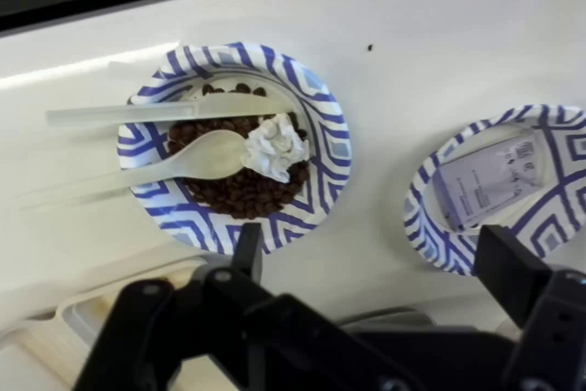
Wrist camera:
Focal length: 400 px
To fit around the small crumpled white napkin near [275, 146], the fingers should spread 36 millimetres.
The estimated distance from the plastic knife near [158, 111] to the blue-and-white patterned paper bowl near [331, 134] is 107 millimetres.
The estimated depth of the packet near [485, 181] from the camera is 319 millimetres.
